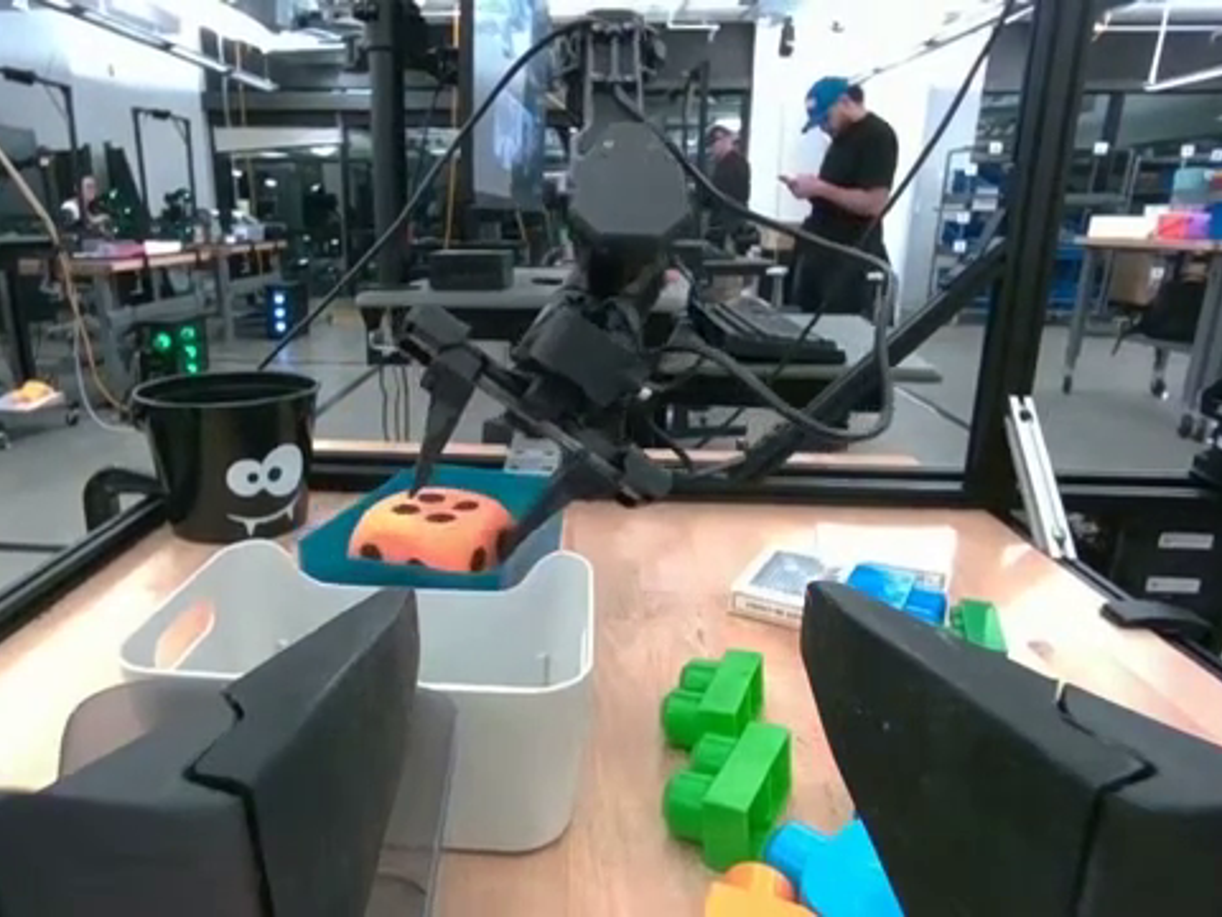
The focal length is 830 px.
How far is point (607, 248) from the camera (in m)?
0.43
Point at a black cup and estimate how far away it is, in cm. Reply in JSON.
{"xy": [225, 421], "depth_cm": 55.0}
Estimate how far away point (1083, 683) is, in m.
0.47
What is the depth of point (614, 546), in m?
0.66
